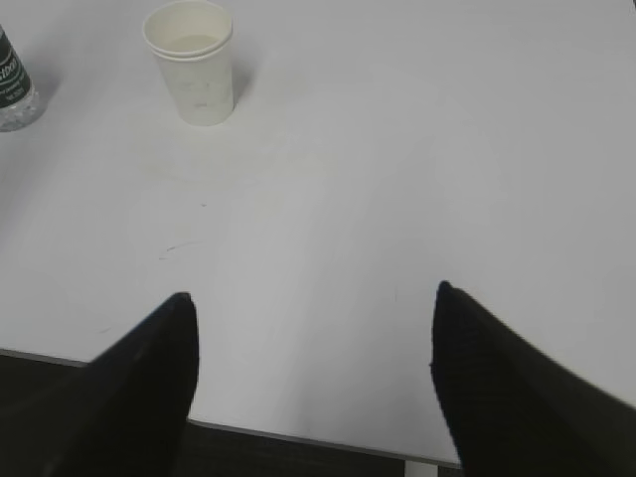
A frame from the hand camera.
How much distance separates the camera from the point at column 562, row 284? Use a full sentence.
The distance from the camera to the point at column 562, row 284 is 14.8 inches.

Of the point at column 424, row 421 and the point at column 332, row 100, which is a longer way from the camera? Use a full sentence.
Of the pair the point at column 424, row 421 and the point at column 332, row 100, the one farther out is the point at column 332, row 100.

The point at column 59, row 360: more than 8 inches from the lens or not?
Yes.

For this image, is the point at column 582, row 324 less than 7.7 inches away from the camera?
No.

